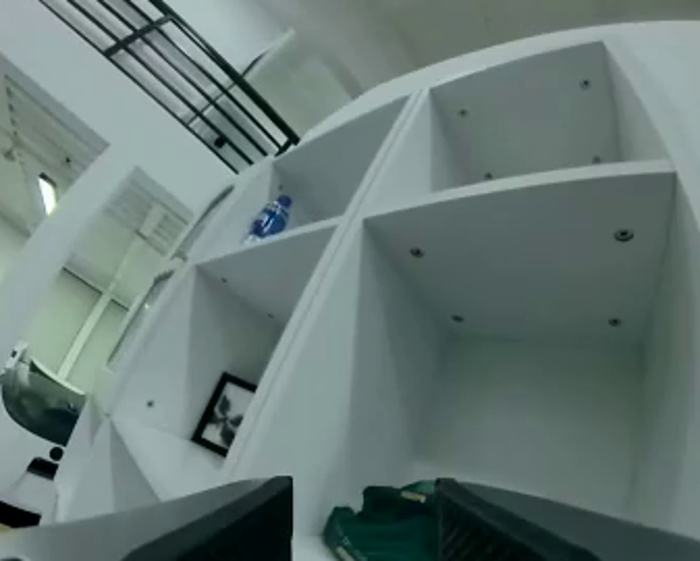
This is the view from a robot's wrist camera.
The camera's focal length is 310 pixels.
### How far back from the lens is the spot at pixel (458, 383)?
Estimated at 38.4cm.

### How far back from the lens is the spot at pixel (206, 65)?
Estimated at 225.3cm.

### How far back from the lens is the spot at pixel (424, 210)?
Estimated at 27.1cm.

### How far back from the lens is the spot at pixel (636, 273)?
Estimated at 21.2cm.

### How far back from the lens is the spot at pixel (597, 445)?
Estimated at 24.3cm.

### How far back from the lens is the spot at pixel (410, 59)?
Estimated at 332.5cm.

